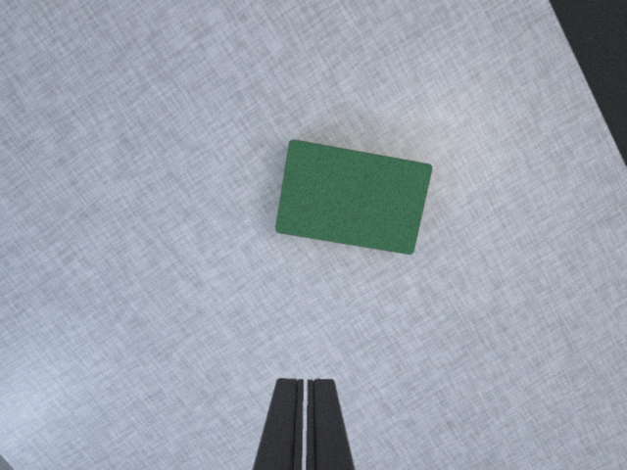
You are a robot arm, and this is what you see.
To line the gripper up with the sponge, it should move 33mm right and 27mm up.
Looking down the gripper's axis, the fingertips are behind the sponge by 222mm.
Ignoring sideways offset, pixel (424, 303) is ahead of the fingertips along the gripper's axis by 250mm.
